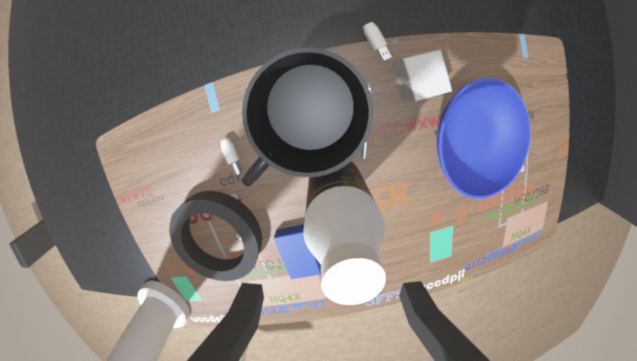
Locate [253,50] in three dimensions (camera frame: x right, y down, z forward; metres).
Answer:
(-0.061, -0.121, 0.205)

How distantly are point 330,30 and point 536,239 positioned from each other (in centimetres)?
41.9

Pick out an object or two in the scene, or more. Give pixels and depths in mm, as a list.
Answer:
- cube [421, 76]: 179 mm
- plug [231, 155]: 226 mm
- bottle [345, 235]: 122 mm
- block [296, 253]: 256 mm
- mug [306, 113]: 222 mm
- bowl [483, 138]: 228 mm

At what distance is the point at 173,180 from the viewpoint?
247 millimetres

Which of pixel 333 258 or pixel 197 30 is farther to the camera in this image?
pixel 197 30

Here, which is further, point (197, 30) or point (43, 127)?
point (43, 127)

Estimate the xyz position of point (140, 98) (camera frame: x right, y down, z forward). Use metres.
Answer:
(-0.196, -0.090, 0.216)

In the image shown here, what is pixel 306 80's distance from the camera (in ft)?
0.69

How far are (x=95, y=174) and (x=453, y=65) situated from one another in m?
0.45

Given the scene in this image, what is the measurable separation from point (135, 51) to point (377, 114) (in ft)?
0.89

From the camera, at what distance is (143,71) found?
206 millimetres

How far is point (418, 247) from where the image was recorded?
278 millimetres

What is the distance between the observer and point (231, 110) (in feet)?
0.73

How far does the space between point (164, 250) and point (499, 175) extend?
41.9 cm

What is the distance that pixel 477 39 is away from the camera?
0.20 meters

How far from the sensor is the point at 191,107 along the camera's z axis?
0.726 feet

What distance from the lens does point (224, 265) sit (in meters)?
0.27
